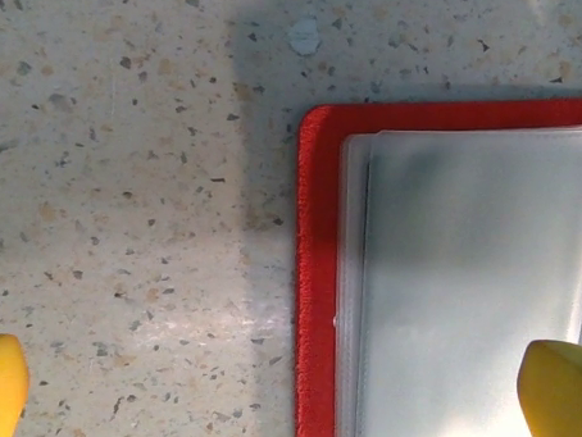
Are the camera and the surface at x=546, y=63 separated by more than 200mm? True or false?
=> false
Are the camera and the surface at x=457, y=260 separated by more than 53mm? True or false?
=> true
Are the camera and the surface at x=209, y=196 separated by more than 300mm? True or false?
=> false
